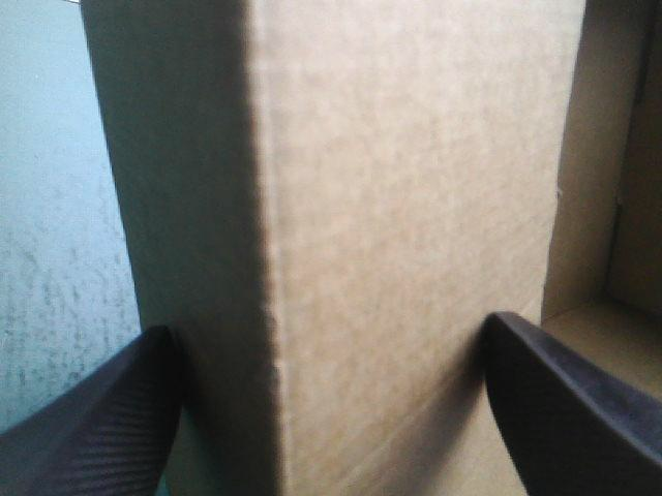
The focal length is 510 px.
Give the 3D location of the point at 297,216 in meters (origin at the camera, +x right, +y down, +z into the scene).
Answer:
(-0.004, -0.001, 0.069)

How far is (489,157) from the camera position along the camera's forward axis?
0.348ft

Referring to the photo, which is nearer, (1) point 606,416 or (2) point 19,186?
(1) point 606,416

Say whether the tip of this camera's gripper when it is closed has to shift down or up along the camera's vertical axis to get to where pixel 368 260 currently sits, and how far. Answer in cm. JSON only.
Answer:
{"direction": "up", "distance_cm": 2.5}

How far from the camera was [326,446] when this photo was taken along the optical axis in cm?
8.3

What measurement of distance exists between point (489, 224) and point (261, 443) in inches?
2.57

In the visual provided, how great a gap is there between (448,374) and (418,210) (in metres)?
0.042

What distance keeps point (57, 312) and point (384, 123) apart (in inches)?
12.61

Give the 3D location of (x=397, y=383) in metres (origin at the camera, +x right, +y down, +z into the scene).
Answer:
(0.013, 0.030, 0.095)

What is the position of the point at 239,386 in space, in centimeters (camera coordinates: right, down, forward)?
(-1.4, 2.7, 8.5)

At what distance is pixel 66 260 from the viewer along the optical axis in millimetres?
351

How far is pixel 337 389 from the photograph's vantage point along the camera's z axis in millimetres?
82

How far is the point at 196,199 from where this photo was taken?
0.082 m

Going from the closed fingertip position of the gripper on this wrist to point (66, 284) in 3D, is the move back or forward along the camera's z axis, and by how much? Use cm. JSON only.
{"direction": "forward", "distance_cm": 22.3}

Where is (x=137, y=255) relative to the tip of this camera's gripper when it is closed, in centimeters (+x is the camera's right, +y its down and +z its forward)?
(-4.7, -2.4, 0.3)

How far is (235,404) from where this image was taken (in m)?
0.089

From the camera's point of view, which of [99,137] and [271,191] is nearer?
[271,191]

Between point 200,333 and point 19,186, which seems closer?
point 200,333

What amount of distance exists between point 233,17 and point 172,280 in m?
0.060

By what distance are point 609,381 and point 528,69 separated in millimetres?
65

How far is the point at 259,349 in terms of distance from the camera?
0.244 ft

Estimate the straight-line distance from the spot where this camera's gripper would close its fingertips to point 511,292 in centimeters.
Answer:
4.8

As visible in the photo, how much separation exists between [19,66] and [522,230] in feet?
1.405

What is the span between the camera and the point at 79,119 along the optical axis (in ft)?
1.362

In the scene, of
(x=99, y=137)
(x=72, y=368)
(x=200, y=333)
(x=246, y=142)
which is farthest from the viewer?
(x=99, y=137)

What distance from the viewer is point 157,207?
0.328 ft

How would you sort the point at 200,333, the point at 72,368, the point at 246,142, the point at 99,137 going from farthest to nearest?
the point at 99,137
the point at 72,368
the point at 200,333
the point at 246,142
